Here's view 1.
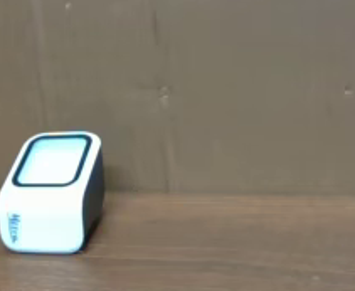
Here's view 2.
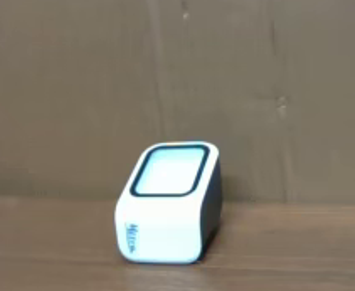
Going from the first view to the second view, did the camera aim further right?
no
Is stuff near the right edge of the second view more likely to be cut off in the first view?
no
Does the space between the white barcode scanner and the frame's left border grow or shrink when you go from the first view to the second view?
grow
